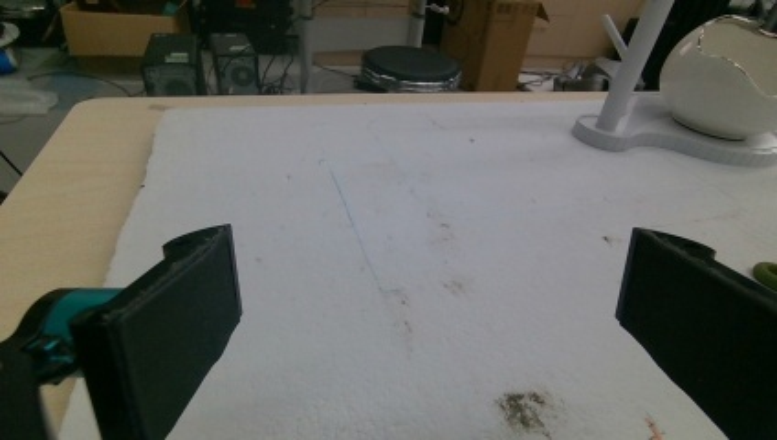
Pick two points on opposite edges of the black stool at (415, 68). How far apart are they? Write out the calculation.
Real size ≈ 29.8 cm
Edge pixels: (361, 68), (459, 68)
Apparent size = 459 - 361 = 98 px
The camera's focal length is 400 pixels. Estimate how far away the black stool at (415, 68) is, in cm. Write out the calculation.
Depth = focal length · real size / apparent size = 400 · 29.8 / 98 = 121.6 cm
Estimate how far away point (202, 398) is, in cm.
15.8
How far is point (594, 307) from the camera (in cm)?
22.2
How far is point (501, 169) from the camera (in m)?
0.340
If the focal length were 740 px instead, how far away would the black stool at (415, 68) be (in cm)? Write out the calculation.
Depth = focal length · real size / apparent size = 740 · 29.8 / 98 = 225.0 cm
